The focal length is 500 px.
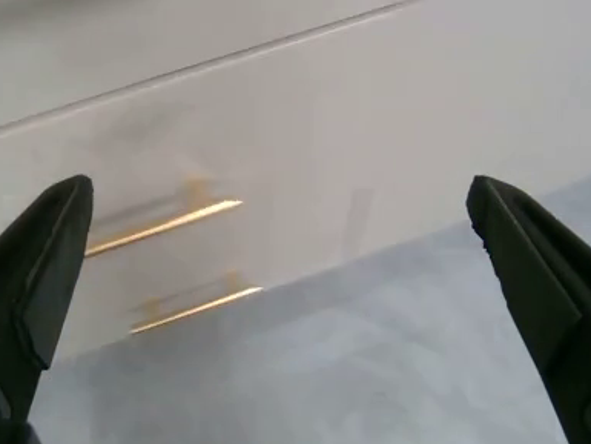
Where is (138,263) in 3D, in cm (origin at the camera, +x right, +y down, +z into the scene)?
(-14.2, 3.8, 44.1)

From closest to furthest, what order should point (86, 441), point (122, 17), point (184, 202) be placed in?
point (122, 17)
point (184, 202)
point (86, 441)

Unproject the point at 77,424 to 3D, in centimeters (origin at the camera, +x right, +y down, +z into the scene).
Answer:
(-33.7, 31.4, 75.2)

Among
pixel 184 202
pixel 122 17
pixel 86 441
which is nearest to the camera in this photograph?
pixel 122 17

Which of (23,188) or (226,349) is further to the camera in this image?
(226,349)

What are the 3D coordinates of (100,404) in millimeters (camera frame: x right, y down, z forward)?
(-304, 285, 762)

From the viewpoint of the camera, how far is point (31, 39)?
0.705 feet

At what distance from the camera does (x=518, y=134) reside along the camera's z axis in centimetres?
54.1

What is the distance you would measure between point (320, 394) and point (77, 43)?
64.4 centimetres

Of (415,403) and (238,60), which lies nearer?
(238,60)

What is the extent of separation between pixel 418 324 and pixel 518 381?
0.152 metres

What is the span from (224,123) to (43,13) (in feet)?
0.449

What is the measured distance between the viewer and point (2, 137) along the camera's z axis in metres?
0.255

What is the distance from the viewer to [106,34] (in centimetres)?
23.0

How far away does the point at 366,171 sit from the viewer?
465 mm

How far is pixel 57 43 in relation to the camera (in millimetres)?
223

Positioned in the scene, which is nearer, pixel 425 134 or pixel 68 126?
pixel 68 126

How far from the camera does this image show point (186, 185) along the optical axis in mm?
365

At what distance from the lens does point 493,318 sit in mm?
793

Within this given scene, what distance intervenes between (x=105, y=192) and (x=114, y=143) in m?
0.050

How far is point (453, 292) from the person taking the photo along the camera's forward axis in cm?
81.2

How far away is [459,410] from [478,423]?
0.089ft

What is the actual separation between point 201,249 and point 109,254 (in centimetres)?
9.1
